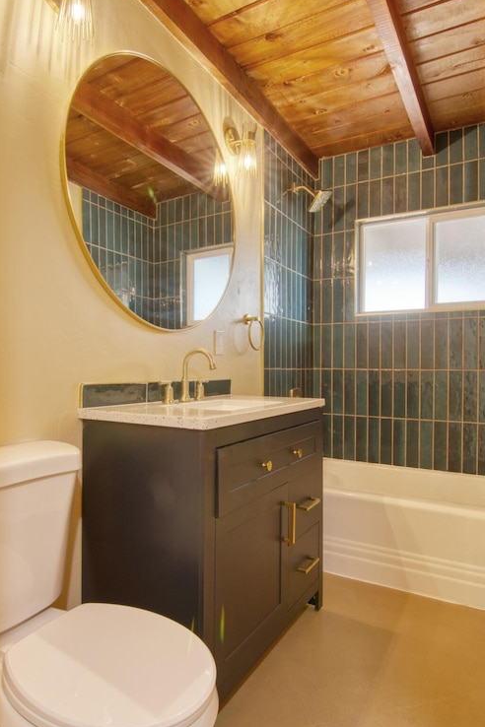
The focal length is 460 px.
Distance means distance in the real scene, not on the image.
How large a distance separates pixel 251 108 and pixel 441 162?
128cm

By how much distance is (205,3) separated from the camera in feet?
5.84

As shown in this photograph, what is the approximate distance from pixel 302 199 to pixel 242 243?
996mm

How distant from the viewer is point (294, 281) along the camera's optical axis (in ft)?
9.64

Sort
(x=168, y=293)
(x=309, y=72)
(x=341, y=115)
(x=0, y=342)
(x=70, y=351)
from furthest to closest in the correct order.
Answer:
(x=341, y=115)
(x=309, y=72)
(x=168, y=293)
(x=70, y=351)
(x=0, y=342)

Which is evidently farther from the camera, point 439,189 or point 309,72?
point 439,189

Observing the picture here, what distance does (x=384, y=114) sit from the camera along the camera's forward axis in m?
2.66

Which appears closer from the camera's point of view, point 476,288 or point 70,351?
point 70,351

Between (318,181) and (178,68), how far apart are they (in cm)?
158

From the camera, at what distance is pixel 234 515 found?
4.30 ft

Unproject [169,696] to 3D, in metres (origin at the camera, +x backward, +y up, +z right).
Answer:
(-0.80, -0.59, -0.13)

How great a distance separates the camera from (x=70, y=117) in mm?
1351

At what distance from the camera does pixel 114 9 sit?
153 centimetres

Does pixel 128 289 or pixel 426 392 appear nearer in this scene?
pixel 128 289

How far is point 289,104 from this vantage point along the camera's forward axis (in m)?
2.52

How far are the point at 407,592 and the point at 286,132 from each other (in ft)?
8.31

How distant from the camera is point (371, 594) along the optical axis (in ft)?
7.08

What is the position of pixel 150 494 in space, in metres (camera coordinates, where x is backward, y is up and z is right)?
(-1.27, -0.36, -0.26)

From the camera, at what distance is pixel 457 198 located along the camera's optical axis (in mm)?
2812

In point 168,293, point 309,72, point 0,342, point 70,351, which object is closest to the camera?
point 0,342

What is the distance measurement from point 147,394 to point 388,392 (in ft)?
6.07

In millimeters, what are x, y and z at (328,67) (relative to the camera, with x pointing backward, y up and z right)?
(-2210, 1401, 403)

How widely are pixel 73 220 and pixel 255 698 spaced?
5.23 feet
